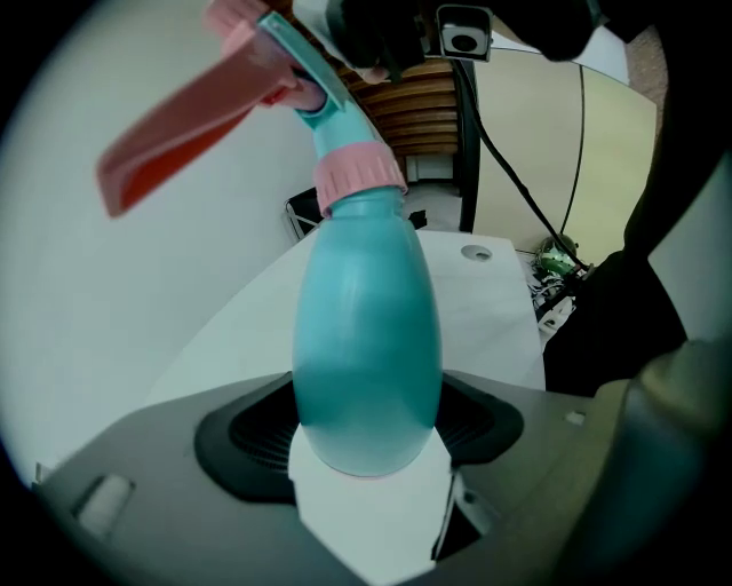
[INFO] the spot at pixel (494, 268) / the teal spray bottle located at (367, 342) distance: 35 centimeters
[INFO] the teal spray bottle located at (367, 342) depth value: 5 centimeters
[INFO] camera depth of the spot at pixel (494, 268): 29 centimeters
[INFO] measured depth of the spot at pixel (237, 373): 22 centimeters
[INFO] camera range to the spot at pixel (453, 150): 225 centimeters
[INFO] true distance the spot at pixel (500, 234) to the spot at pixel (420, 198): 198 centimeters
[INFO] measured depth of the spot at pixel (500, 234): 140 centimeters
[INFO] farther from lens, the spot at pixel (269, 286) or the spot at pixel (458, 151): the spot at pixel (458, 151)
